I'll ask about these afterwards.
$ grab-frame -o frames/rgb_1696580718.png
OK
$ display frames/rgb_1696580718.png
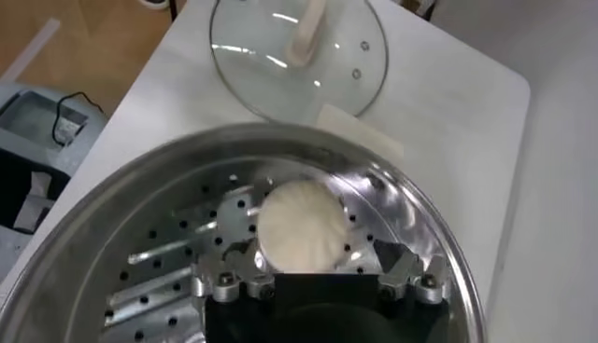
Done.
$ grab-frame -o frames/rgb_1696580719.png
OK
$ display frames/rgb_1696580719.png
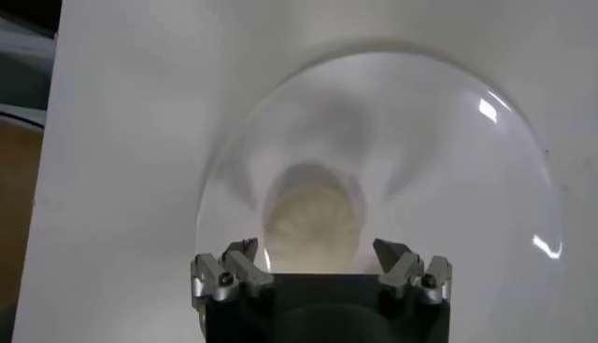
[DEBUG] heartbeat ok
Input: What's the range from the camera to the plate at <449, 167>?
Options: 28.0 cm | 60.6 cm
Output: 28.0 cm
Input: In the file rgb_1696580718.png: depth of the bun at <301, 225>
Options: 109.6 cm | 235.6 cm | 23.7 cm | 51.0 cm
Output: 23.7 cm
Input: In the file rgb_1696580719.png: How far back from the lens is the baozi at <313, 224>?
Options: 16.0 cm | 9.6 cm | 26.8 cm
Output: 26.8 cm
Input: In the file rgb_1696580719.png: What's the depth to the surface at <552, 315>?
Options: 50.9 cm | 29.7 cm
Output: 29.7 cm
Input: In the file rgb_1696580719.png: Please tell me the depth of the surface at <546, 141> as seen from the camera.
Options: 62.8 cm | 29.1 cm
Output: 29.1 cm
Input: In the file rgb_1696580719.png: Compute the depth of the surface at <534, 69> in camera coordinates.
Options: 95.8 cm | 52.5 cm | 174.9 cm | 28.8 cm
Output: 28.8 cm
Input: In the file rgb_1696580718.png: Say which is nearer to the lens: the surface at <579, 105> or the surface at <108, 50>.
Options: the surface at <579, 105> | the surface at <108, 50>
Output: the surface at <579, 105>
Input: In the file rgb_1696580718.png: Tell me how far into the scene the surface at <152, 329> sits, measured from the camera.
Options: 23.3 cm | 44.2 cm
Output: 23.3 cm
